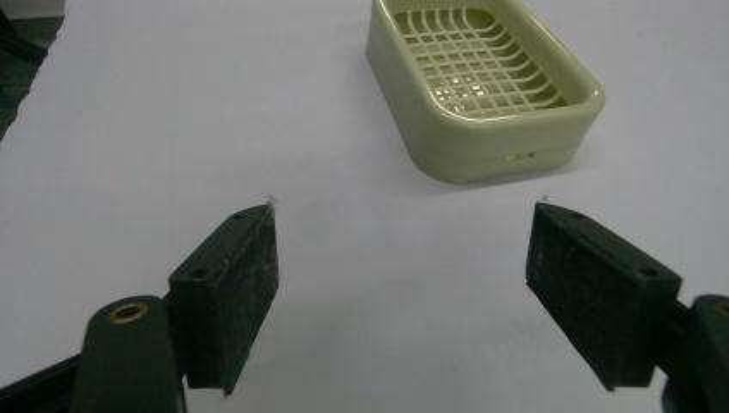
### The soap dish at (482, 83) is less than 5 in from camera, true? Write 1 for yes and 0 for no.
0

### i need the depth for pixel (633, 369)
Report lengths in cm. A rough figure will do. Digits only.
7

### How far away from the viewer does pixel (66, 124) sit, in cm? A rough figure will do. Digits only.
18

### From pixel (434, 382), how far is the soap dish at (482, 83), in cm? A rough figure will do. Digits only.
14

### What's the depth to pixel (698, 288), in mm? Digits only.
146

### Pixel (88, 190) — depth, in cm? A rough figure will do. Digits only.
16

